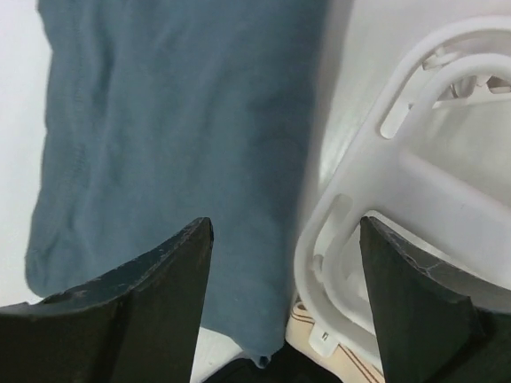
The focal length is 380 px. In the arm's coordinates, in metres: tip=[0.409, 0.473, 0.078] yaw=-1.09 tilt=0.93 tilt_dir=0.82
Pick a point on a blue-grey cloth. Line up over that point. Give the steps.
Blue-grey cloth: at (184, 42)
Where the gripper would land: (332, 209)
Offset right in the image ~ -0.068 m
Offset up in the image ~ 0.086 m
Image right, in the arm's axes = (cos(yaw), sin(yaw)) = (cos(-1.09), sin(-1.09)) = (0.462, -0.887)
Image up, in the arm's axes = (-sin(yaw), cos(yaw)) = (0.887, 0.462)
Move = offset right * image right + offset up * image up = -0.068 * (0.462, -0.887) + 0.086 * (0.887, 0.462) = (0.045, 0.100) m
Target = tip + move = (0.409, 0.473) + (0.045, 0.100) = (0.454, 0.573) m
Distance to move = sqrt(0.045**2 + 0.100**2) = 0.110 m
Already lined up (within 0.02 m)? 0.110 >= 0.02, so no
